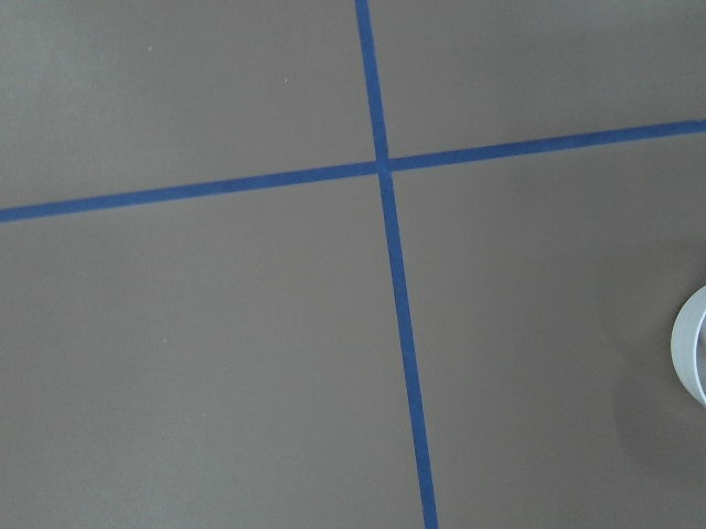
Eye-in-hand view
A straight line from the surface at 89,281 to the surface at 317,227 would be 173 millimetres long.
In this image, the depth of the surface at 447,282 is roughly 377 millimetres.
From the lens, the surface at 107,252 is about 380 millimetres away.
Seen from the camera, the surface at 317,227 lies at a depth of 379 millimetres.
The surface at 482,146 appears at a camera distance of 379 millimetres.
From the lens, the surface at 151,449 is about 378 millimetres away.
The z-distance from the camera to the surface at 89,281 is 380 millimetres.
